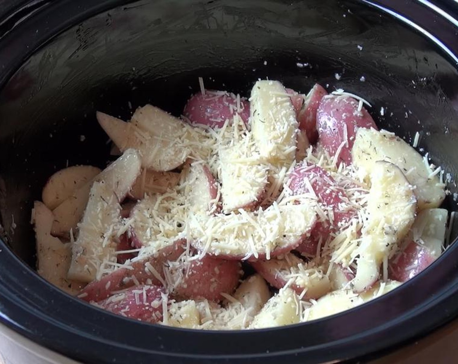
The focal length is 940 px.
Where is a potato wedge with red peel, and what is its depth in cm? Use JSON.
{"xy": [103, 218], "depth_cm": 45.8}
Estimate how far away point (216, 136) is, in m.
0.497
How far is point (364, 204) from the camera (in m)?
0.456
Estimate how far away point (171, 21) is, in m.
0.496
